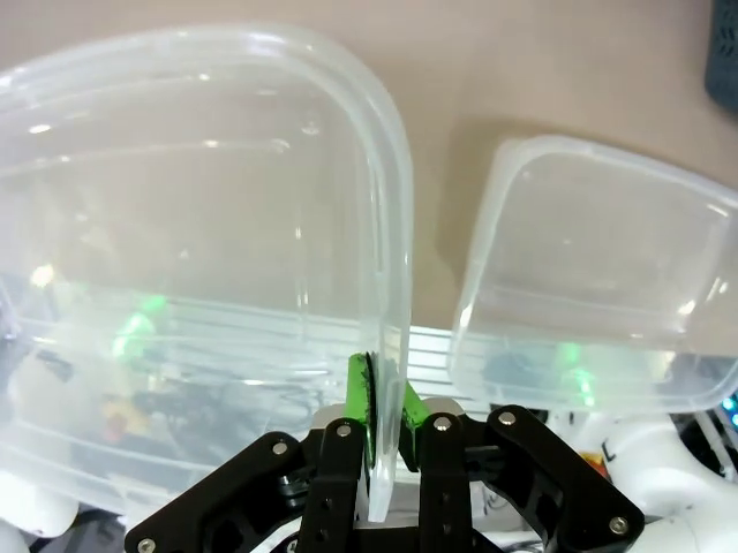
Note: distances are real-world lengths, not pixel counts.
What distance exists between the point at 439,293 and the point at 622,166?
0.680 feet

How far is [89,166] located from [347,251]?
237 millimetres

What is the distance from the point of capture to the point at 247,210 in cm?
32.1

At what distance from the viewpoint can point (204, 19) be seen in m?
0.28

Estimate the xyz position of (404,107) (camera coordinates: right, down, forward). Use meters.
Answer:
(0.023, -0.140, 0.310)

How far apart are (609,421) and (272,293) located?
0.47 meters

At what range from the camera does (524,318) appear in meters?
0.40

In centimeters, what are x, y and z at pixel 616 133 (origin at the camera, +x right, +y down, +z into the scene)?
(20.7, -13.0, 30.1)

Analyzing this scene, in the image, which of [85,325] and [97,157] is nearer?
[97,157]

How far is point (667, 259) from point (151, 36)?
53.0cm

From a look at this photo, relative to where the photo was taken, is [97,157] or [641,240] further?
[641,240]

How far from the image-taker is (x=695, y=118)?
280mm

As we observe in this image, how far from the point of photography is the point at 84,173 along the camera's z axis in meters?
0.29

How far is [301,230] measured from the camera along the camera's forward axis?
33.1 centimetres

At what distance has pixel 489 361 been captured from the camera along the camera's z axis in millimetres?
426

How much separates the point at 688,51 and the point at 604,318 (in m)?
0.28

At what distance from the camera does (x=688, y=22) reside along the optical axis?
23.8 centimetres

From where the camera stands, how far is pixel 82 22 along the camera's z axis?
0.907 ft

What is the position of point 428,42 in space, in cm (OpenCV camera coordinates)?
(4.2, -18.7, 28.4)

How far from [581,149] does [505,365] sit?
0.23 m
